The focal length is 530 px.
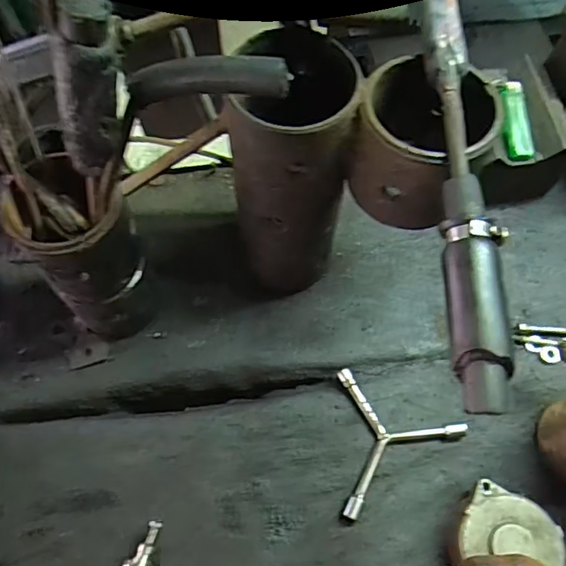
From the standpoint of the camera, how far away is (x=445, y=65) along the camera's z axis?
317 millimetres

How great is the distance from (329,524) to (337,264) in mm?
241

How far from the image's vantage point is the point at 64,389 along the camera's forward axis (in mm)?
484

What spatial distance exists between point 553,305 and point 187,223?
37.5 centimetres

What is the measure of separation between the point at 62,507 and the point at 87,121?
1.110 ft

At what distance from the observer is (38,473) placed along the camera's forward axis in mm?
456

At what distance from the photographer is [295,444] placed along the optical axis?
47.6cm

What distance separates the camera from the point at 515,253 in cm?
55.0

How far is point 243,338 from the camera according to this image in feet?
1.69

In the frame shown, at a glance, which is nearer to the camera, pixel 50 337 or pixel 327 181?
pixel 327 181

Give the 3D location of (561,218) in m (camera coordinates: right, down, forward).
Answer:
(0.299, -0.069, 0.568)

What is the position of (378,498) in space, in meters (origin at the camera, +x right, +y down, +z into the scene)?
(0.083, 0.186, 0.458)

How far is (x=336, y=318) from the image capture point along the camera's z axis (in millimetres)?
516

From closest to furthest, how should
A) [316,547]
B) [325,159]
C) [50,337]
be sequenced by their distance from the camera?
[325,159], [316,547], [50,337]

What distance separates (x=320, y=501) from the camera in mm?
458

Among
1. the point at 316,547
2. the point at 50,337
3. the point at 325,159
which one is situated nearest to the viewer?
the point at 325,159

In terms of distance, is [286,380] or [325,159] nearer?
[325,159]

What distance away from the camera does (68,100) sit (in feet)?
0.87

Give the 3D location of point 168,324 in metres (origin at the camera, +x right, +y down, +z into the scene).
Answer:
(-0.111, 0.040, 0.513)

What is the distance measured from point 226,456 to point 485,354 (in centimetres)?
29.0

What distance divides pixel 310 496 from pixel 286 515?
0.086ft

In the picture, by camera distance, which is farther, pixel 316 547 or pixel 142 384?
pixel 142 384

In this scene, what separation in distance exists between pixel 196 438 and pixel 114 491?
8.0cm
